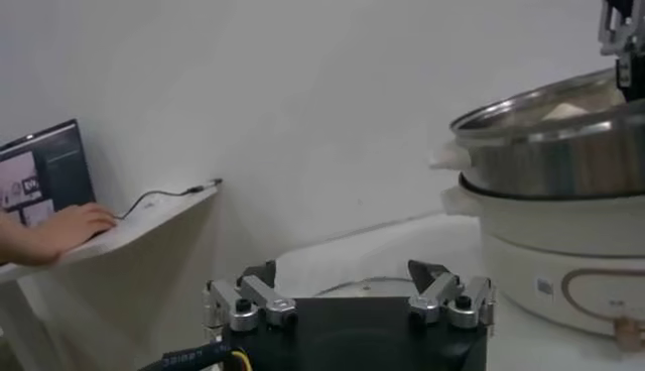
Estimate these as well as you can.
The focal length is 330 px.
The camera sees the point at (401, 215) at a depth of 75.8 cm.
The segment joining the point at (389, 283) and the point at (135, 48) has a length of 76.9 cm.
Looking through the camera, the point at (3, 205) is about 86.5 cm away.
